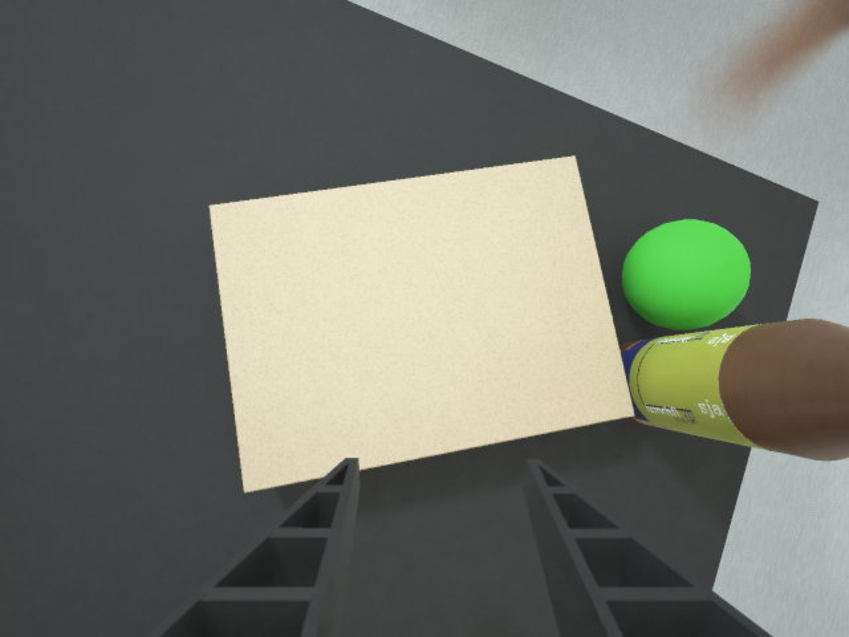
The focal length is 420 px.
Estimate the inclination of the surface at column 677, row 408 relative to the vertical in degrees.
0
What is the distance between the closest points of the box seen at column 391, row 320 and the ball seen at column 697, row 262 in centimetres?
2.1
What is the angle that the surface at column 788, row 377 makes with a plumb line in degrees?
23
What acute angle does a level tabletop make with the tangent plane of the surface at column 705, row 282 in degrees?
25
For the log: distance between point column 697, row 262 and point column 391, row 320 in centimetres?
16.8
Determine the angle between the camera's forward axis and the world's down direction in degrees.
8
